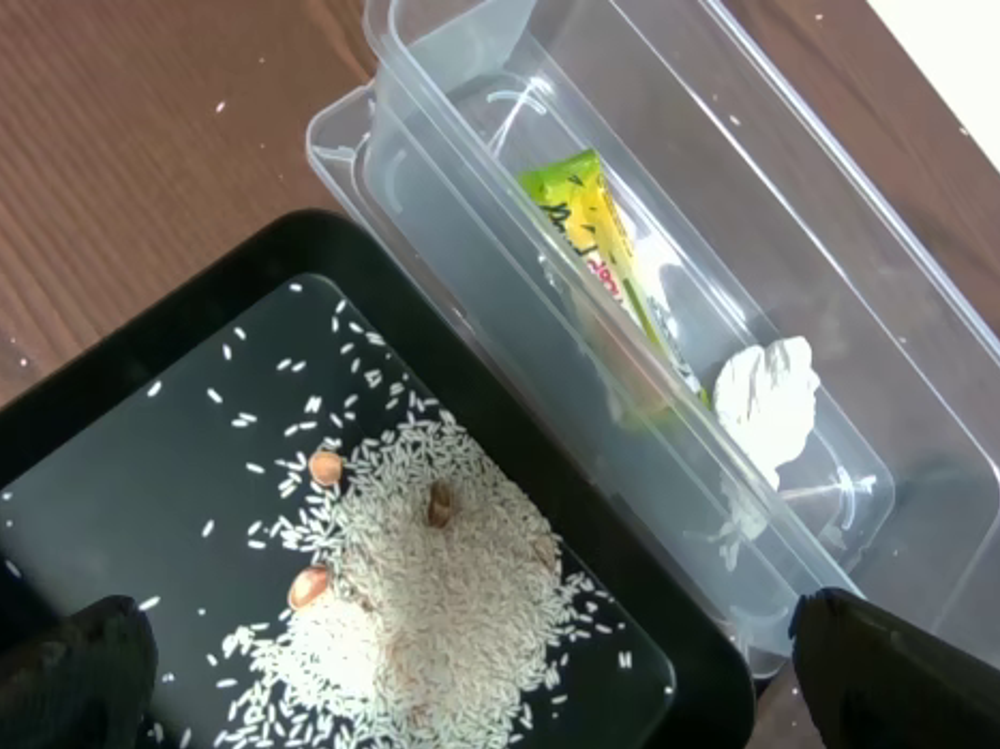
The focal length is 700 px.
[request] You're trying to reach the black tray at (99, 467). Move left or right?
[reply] Easy: left.
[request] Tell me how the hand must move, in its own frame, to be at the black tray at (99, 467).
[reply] Move the gripper 14.0 cm left, 6.9 cm down and 15.2 cm forward.
